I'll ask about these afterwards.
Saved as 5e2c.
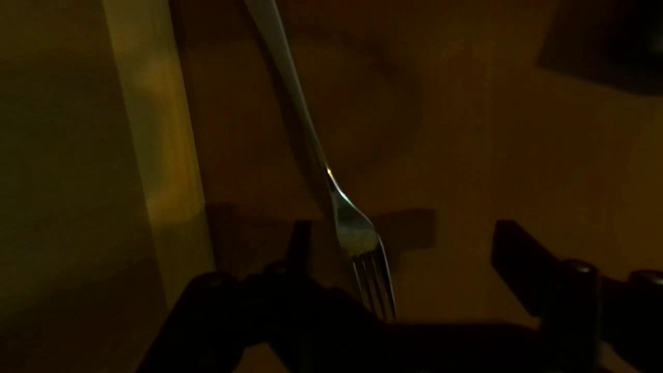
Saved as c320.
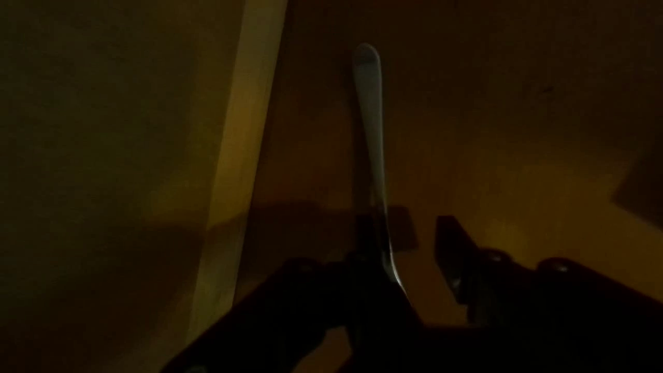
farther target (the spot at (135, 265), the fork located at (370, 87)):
fork located at (370, 87)
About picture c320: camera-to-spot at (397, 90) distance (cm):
19
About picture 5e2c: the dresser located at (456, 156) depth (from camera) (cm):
18
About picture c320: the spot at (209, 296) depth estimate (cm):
18
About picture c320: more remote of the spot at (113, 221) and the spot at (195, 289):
spot at (195, 289)
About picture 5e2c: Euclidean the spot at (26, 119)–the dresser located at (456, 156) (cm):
17
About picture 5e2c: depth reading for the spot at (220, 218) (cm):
22
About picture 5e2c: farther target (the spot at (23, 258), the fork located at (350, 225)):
fork located at (350, 225)
